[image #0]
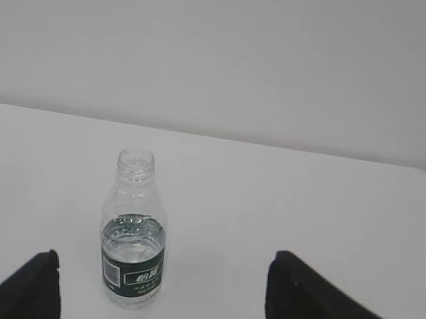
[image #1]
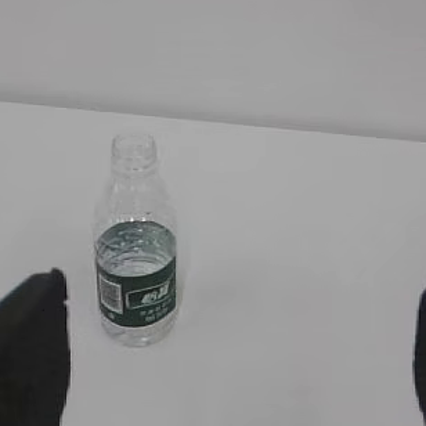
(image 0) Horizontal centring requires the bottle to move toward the right.
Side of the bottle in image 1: left.
